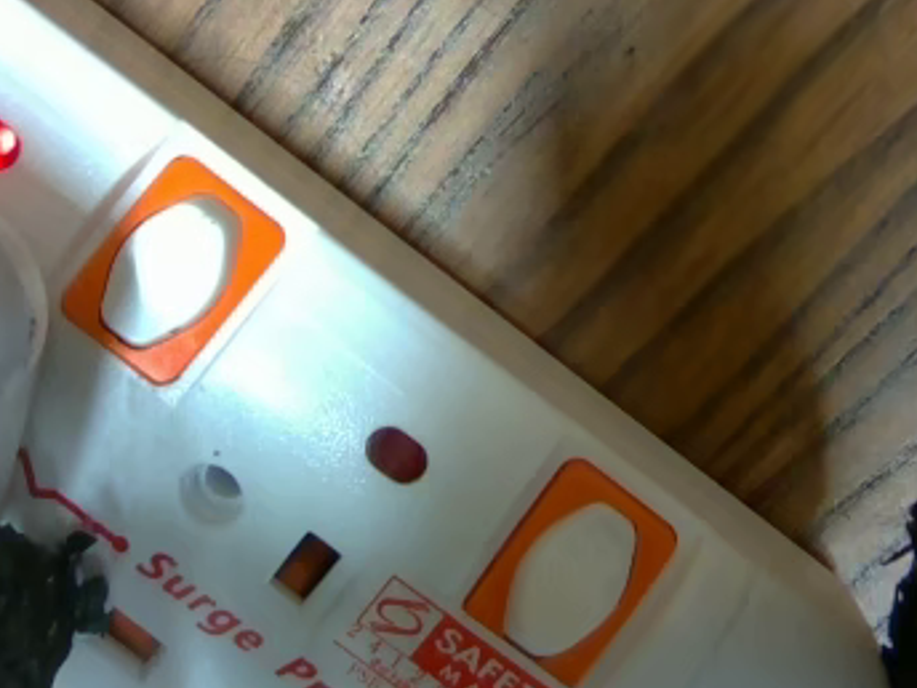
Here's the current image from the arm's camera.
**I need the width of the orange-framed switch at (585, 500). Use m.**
0.016 metres

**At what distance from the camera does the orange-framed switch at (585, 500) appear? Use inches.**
3.8 inches

